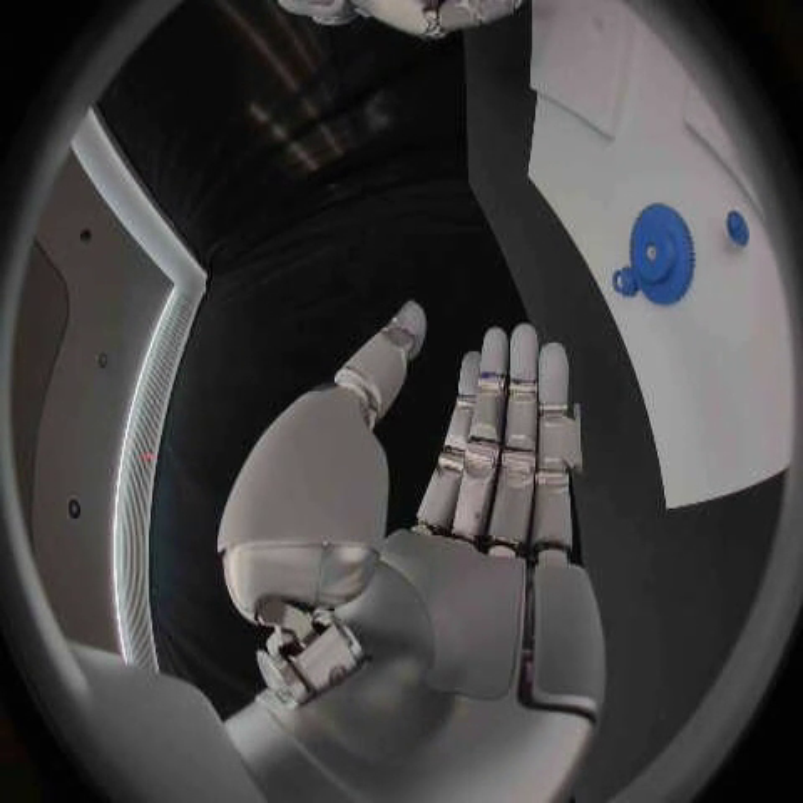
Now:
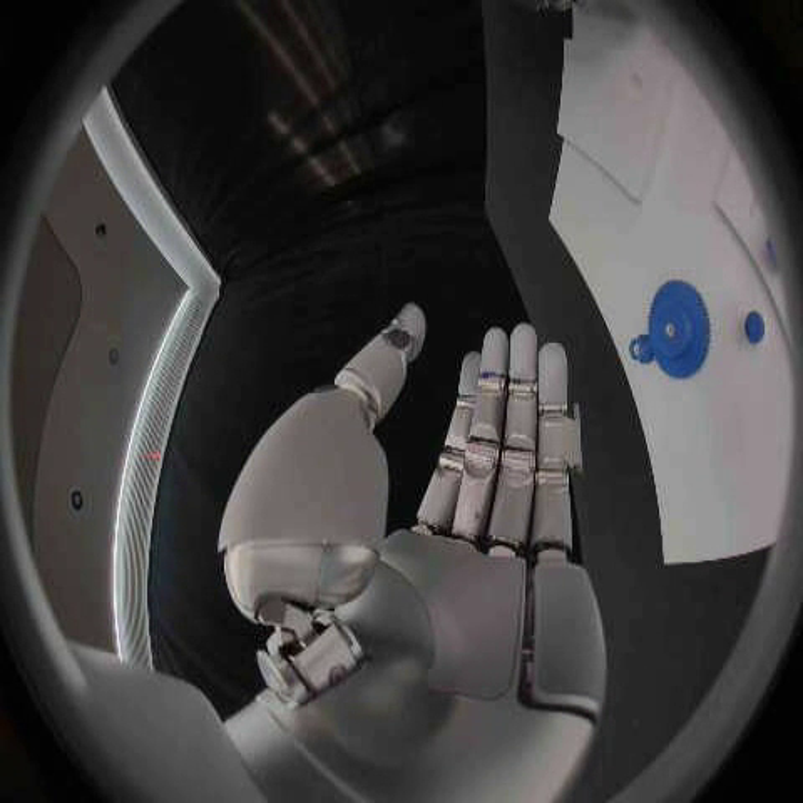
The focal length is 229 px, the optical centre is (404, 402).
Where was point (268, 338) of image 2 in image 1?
[256, 328]
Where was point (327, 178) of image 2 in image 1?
[309, 162]
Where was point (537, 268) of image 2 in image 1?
[521, 229]
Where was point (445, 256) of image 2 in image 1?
[431, 232]
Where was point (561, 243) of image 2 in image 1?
[541, 198]
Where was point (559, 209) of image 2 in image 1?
[538, 165]
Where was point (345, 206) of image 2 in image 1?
[329, 190]
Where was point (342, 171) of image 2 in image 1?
[324, 154]
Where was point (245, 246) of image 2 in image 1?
[230, 239]
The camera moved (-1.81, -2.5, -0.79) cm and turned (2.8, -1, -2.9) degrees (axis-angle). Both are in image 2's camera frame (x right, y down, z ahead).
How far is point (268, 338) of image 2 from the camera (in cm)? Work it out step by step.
Same point in image 1: (256, 328)
Lens distortion: too large to triangulate
Estimated depth ≈ 91.0 cm
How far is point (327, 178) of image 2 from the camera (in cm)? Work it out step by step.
Same point in image 1: (309, 162)
Lens distortion: too large to triangulate
Estimated depth ≈ 87.2 cm
